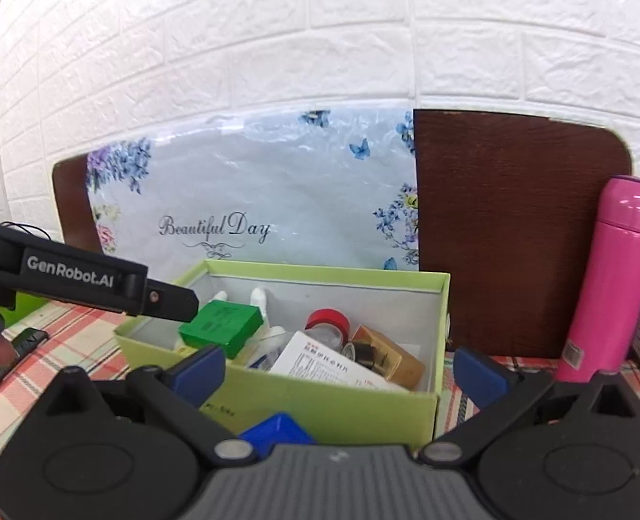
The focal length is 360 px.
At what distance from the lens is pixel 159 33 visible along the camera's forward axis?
360 mm

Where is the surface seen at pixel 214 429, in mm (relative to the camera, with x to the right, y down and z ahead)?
(-21, 34, 63)

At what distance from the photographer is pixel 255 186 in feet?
1.21

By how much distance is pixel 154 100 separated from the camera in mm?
401

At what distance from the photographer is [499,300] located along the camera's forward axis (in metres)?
0.32

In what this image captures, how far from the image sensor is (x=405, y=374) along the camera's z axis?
10.99 inches

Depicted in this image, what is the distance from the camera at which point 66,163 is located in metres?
0.49

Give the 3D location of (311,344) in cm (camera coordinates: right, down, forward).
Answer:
(-0.7, 6.8, 28.6)

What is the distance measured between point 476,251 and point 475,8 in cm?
23.3

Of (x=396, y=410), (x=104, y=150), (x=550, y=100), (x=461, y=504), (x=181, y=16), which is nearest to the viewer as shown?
(x=461, y=504)

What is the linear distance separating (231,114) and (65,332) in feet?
1.36

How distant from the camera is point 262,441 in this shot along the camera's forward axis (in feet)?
0.69

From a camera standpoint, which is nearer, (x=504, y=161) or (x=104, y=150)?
(x=504, y=161)

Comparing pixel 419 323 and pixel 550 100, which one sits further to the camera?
pixel 419 323

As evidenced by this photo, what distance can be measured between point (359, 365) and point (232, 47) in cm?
35.4

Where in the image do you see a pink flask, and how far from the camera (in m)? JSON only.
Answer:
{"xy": [621, 276], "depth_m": 0.210}

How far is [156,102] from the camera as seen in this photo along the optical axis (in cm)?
40.1

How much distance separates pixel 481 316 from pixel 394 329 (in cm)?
9.1
